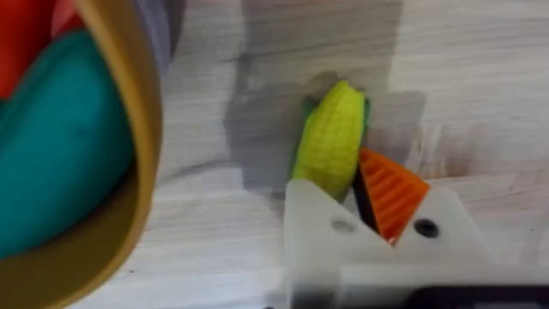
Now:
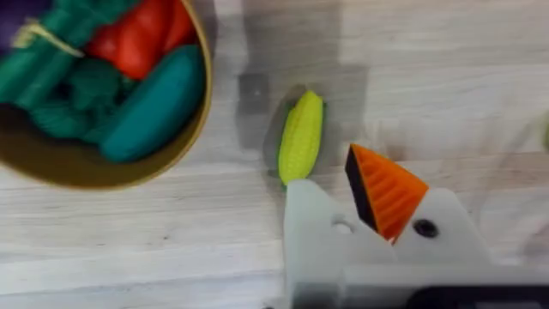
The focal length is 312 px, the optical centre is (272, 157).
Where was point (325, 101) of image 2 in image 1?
[368, 98]
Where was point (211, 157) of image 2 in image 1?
[190, 177]
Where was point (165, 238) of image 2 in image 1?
[131, 271]
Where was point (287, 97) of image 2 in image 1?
[309, 91]
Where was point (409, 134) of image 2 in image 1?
[483, 142]
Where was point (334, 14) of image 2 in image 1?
out of view
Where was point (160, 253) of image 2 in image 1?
[129, 287]
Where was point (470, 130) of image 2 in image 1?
out of view
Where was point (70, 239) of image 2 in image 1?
out of view
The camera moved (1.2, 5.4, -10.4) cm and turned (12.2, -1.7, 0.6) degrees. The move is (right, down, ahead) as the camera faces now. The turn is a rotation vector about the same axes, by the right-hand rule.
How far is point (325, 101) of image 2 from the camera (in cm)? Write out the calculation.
Match in image 1: (368, 98)
Lens distortion: small
Without the rotation = (368, 98) rotated by (-12.2, 1.7, -0.6) degrees = (376, 164)
Parallax in y = 164 - 101 = 63 px
Pixels from centre = 164 - 157 = 7 px
Depth = (focal length * move down - pixels from centre * move ahead) / parallax = (312 * 5.4 - 7 * (-10.4)) / 63 = (1684.8 - (-72.8)) / 63 = 1757.6 / 63 = 27.9 cm
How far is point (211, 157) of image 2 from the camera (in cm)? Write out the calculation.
Match in image 1: (190, 177)
Lens distortion: small
Without the rotation = (190, 177) rotated by (-12.2, 1.7, -0.6) degrees = (198, 246)
Parallax in y = 246 - 157 = 89 px
Pixels from centre = 246 - 157 = 89 px
Depth = (focal length * move down - pixels from centre * move ahead) / parallax = (312 * 5.4 - 89 * (-10.4)) / 89 = (1684.8 - (-925.6)) / 89 = 2610.4 / 89 = 29.3 cm
